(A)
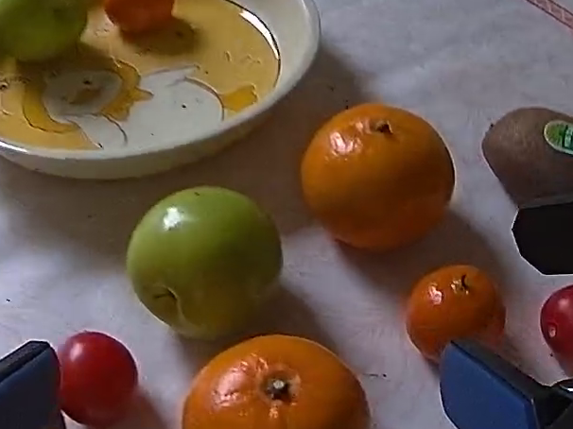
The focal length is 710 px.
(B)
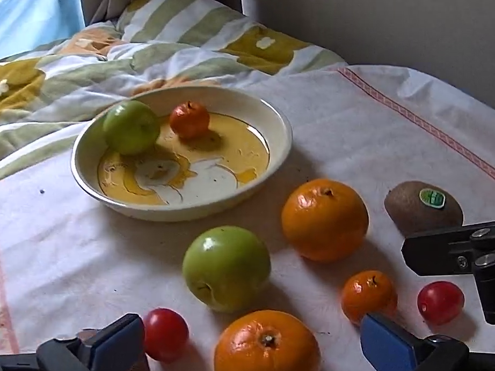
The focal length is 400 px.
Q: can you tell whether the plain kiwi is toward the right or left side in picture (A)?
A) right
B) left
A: A) right
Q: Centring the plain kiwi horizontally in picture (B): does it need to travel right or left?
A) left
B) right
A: A) left
